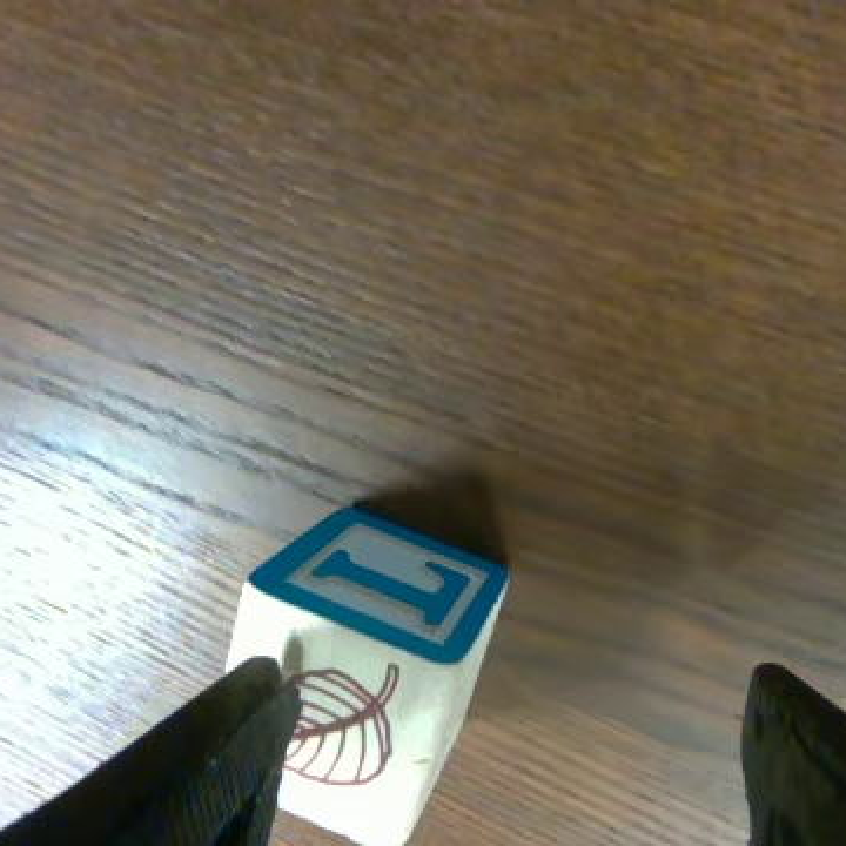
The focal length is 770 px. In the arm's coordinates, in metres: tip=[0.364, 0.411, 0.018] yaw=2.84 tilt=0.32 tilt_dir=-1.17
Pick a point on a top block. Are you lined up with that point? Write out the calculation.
Top block: at (395, 586)
Going straight down, the gripper lands at: (548, 611)
Error right in the image ≈ -0.018 m
Error up in the image ≈ 0.010 m
Image right, in the arm's axes = (cos(yaw), sin(yaw)) = (cos(2.84), sin(2.84)) = (-0.955, 0.297)
Image up, in the arm's axes = (-sin(yaw), cos(yaw)) = (-0.297, -0.955)
Move = error right · image right + error up · image up = -0.018 · (-0.955, 0.297) + 0.010 · (-0.297, -0.955) = (0.014, -0.015) m
Target = tip + move = (0.364, 0.411) + (0.014, -0.015) = (0.378, 0.396) m
Distance to move = √(0.014² + (-0.015)²) = 0.021 m
Lined up (within 0.02 m)? 0.021 ≥ 0.02, so no
